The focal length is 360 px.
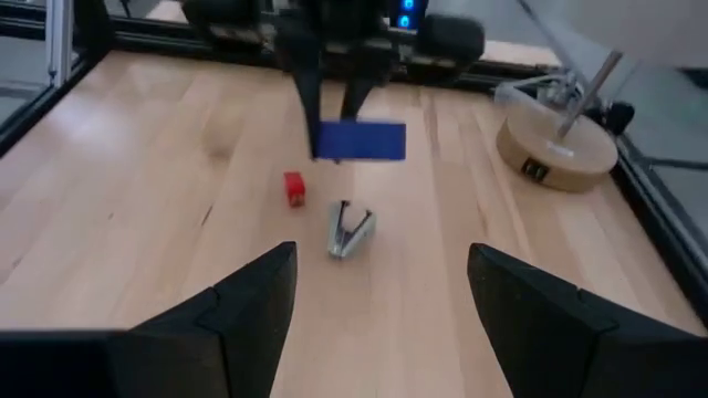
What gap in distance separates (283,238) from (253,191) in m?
0.07

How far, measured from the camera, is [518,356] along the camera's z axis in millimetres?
81

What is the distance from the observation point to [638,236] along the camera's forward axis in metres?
0.40

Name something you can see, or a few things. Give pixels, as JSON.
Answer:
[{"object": "blue band", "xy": [358, 140]}]

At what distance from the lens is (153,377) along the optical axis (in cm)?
4.1

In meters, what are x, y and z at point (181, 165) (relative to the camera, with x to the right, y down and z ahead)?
(-0.188, -0.036, 0.395)

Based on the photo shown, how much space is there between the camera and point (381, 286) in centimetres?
32.4

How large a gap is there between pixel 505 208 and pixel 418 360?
205mm

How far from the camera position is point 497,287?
8.9 centimetres

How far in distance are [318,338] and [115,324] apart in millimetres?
159

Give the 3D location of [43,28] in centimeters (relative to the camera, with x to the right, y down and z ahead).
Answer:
(-44.7, -24.6, 51.8)

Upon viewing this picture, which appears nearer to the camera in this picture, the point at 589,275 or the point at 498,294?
the point at 498,294

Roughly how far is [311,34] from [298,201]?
18.3cm

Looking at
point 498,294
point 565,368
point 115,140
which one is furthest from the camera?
point 115,140

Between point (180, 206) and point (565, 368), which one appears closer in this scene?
point (565, 368)

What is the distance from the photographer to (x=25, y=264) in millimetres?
303

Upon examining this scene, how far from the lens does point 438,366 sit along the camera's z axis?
0.28 meters

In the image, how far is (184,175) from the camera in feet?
1.27
